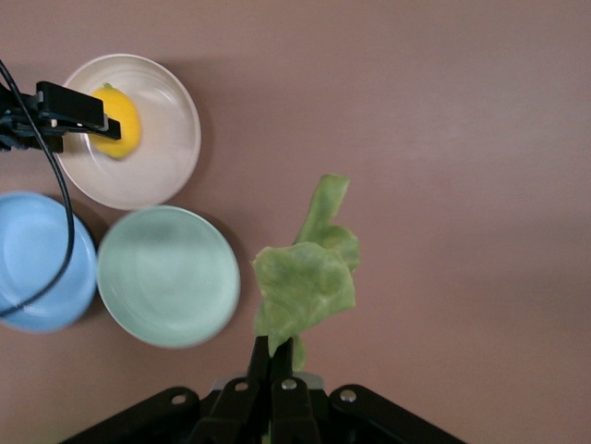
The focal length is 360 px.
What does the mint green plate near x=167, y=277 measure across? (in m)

0.196m

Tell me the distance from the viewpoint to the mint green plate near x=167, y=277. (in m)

0.501m

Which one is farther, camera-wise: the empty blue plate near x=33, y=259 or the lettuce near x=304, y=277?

the empty blue plate

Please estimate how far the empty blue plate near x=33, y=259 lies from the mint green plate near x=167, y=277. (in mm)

201mm

